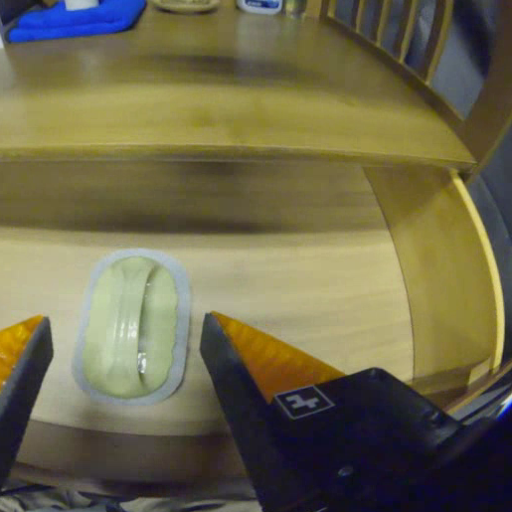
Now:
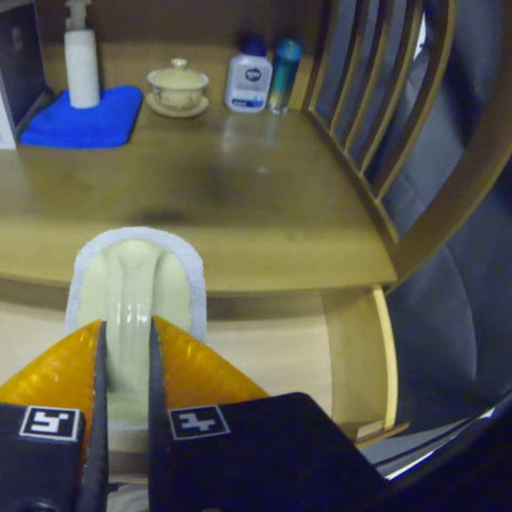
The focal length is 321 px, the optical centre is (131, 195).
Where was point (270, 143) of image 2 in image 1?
[292, 39]
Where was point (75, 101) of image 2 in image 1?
[71, 4]
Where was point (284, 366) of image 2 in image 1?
[355, 296]
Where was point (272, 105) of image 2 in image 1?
[289, 10]
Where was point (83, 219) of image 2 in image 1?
[82, 95]
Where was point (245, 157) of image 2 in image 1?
[266, 49]
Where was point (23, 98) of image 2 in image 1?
[14, 9]
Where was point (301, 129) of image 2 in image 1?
[324, 31]
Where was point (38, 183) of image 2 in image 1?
[26, 69]
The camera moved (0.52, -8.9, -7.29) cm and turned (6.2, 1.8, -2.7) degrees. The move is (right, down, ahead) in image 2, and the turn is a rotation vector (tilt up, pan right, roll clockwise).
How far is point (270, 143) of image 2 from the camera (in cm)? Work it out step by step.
Match in image 1: (292, 39)
Lens distortion: too large to triangulate
Depth ≈ 38.5 cm
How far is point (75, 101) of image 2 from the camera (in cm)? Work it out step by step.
Match in image 1: (71, 4)
Lens distortion: too large to triangulate
Depth ≈ 43.7 cm
